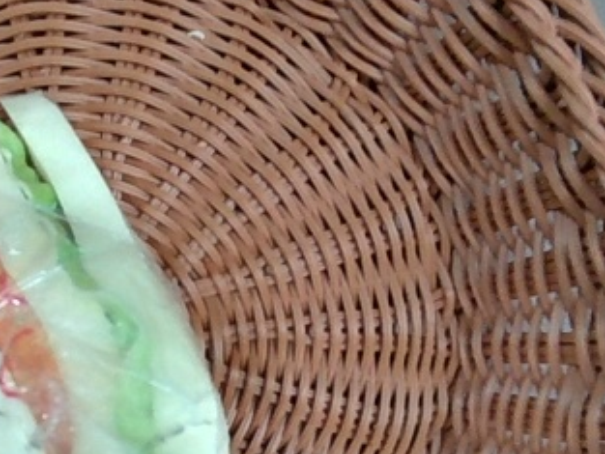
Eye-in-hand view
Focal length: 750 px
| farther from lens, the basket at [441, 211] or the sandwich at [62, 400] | basket |
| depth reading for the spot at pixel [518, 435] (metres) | 0.20 |
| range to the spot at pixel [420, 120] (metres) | 0.22 |
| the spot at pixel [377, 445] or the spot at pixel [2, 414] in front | spot at pixel [2, 414] |
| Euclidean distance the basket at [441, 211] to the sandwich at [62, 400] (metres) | 0.13 |
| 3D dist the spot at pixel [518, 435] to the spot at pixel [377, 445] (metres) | 0.04 |
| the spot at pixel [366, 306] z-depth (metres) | 0.21 |
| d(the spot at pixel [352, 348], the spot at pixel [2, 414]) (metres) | 0.11 |
